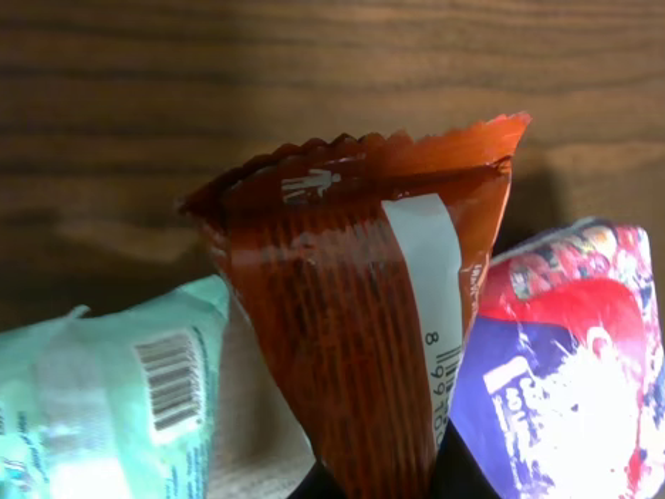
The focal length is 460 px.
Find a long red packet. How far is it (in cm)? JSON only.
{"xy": [351, 222], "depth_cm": 7.0}
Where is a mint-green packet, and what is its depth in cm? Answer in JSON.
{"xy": [76, 397], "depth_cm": 10.4}
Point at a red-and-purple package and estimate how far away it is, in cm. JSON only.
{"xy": [563, 414], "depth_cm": 16.0}
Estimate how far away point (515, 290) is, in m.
0.157
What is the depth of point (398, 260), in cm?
6.8
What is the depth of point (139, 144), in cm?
14.4
